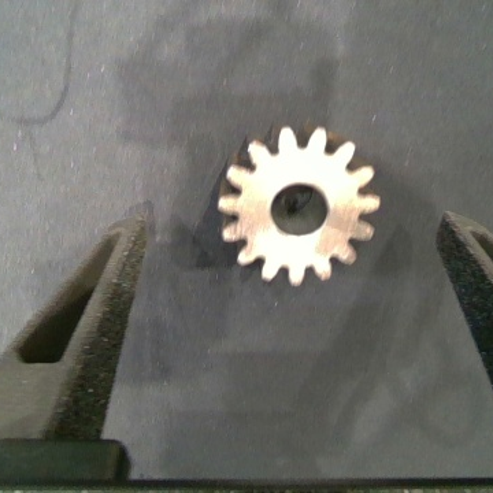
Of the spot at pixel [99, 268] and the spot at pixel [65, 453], the spot at pixel [65, 453] is higher.
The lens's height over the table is 13.5 centimetres.
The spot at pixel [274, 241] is 2.4 centimetres above the table.
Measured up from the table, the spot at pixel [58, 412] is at 8.0 centimetres.
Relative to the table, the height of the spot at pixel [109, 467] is 8.9 centimetres.
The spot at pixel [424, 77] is 0.0 centimetres above the table.
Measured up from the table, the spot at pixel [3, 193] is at 0.0 centimetres.
